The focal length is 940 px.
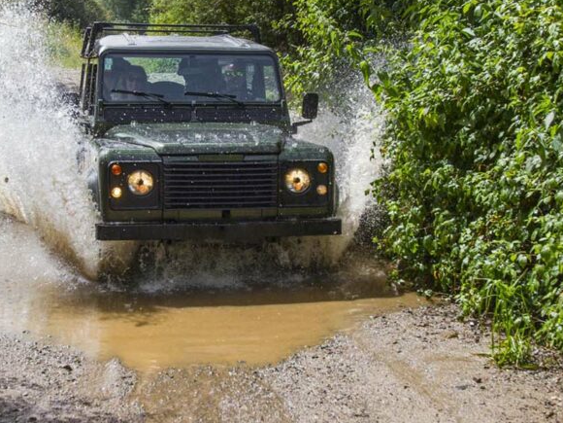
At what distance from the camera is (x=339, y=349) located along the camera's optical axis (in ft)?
19.6

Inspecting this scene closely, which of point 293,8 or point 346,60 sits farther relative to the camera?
point 293,8

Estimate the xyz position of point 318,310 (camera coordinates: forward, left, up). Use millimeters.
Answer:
(7031, -275, -736)

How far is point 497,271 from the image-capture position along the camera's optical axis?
628 centimetres

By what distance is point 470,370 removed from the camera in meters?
5.52

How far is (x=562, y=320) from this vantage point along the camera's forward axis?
17.4 feet

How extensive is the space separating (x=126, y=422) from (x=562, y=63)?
134 inches

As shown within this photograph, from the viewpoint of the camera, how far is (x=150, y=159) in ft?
23.5

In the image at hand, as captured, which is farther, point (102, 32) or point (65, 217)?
point (102, 32)

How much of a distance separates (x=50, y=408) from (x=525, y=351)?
2.75m

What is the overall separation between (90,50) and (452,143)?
3868 mm

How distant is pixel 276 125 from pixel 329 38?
142cm

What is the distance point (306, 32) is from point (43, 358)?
7.02 m

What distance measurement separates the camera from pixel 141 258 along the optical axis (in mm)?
7749

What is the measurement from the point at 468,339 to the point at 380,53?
4.66m

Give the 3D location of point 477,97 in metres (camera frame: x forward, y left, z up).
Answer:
(6.80, -1.40, 0.81)

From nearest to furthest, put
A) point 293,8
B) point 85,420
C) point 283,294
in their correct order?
point 85,420 → point 283,294 → point 293,8

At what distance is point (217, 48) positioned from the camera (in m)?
8.54

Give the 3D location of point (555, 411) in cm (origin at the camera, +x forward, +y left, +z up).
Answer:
(482, -137, -100)

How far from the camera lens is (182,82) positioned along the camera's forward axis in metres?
8.45

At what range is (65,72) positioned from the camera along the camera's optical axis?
23.8 meters

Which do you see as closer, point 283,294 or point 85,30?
point 283,294

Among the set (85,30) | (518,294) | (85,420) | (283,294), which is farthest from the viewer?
(85,30)
